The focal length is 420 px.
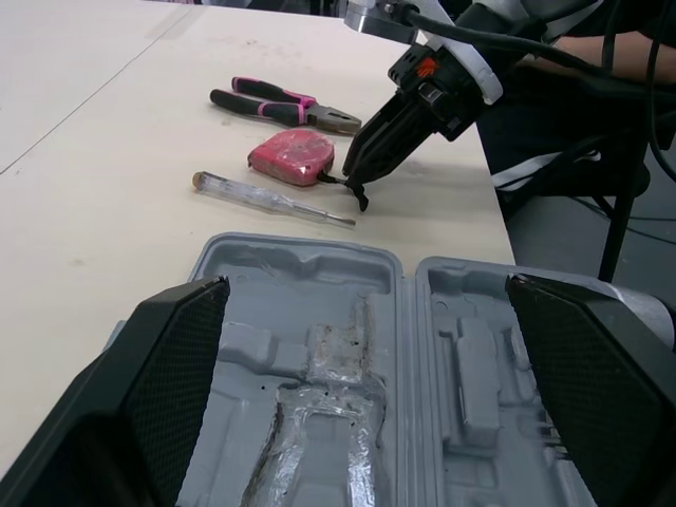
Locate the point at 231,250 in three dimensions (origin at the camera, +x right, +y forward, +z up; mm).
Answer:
(-62, 254, 5)

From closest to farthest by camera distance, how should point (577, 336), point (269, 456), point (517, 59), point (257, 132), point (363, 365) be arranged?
point (577, 336) → point (269, 456) → point (363, 365) → point (517, 59) → point (257, 132)

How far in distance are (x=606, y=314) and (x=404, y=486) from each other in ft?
0.422

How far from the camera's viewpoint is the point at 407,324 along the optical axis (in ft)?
0.734

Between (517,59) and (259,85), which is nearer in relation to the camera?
(517,59)

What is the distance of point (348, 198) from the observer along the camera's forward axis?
0.314 m

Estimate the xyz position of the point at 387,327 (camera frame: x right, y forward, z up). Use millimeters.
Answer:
(29, 222, -37)

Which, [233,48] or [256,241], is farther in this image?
[233,48]

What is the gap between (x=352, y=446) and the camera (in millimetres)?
179

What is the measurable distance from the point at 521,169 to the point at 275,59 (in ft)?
1.895

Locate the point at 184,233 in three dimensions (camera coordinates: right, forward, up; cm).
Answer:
(-9.9, 27.7, 1.7)

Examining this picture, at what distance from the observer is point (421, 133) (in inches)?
11.11

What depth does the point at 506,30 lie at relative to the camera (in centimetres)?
24.8

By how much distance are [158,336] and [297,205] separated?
23.9 cm

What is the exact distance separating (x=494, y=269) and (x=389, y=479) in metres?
0.133

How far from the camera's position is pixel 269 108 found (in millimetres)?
390

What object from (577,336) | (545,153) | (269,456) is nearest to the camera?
(577,336)

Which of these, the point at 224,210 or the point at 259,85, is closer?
the point at 224,210

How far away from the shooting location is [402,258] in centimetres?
27.0

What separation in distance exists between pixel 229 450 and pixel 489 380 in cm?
12.3

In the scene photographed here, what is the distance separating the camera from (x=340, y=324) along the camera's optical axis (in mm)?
225

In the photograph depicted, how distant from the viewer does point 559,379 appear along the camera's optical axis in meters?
0.080

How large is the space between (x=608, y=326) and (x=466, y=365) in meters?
0.145
